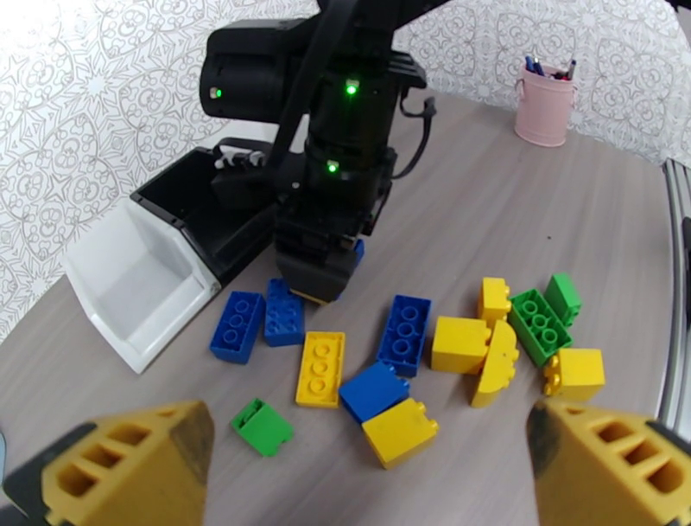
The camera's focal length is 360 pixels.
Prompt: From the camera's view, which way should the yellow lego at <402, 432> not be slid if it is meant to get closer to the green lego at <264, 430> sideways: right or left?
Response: right

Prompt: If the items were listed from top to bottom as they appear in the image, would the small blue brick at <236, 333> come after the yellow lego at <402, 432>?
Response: no

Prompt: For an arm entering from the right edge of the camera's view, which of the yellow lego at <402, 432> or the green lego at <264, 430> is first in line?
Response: the yellow lego

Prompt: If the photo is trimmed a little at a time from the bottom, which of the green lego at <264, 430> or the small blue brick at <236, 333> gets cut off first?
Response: the green lego

